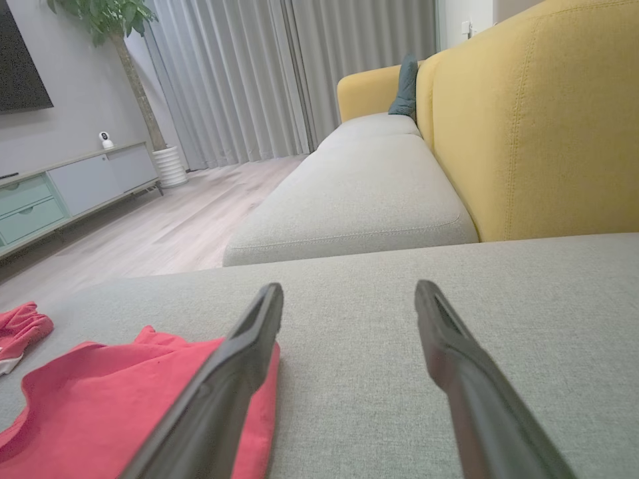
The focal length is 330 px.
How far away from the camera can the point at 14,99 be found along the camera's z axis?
235.4 cm

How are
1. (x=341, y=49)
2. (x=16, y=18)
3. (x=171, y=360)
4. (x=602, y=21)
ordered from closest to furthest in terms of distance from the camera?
1. (x=171, y=360)
2. (x=602, y=21)
3. (x=16, y=18)
4. (x=341, y=49)

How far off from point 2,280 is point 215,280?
87.63 inches

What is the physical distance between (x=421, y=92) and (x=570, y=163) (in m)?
1.583

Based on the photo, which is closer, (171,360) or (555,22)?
(171,360)

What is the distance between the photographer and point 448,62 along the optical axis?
1.019 m

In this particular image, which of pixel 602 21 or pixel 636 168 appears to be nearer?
pixel 602 21

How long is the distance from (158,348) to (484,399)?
30.8 cm

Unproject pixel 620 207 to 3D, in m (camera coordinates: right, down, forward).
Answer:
(0.483, -0.054, 0.486)

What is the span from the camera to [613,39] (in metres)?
0.413

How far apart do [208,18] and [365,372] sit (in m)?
4.272

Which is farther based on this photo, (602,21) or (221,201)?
(221,201)

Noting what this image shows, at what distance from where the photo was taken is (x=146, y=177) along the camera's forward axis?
3.098 meters

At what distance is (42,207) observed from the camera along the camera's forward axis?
2.178 metres

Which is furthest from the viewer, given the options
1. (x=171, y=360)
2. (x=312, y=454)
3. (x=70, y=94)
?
(x=70, y=94)

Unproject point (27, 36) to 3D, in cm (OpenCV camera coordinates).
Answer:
(-214.1, -148.8, 254.3)

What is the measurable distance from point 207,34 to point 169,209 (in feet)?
7.138

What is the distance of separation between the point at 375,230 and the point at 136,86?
11.607ft

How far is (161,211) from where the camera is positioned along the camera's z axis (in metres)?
2.669

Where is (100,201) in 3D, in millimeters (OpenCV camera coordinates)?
(-1652, -278, 2595)

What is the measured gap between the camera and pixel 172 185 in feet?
11.722

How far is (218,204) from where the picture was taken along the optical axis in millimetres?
2527

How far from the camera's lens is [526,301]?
307 millimetres
